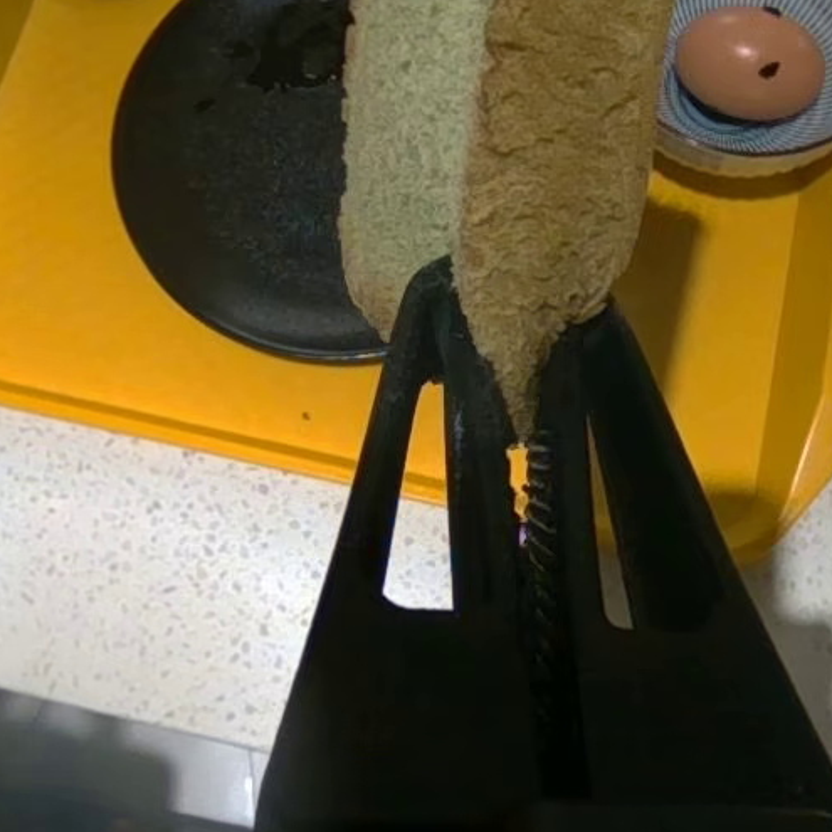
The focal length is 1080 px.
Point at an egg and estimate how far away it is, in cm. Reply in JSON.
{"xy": [750, 63], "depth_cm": 42.4}
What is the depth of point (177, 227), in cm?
45.9
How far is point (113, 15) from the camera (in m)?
0.513
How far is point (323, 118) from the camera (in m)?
0.473
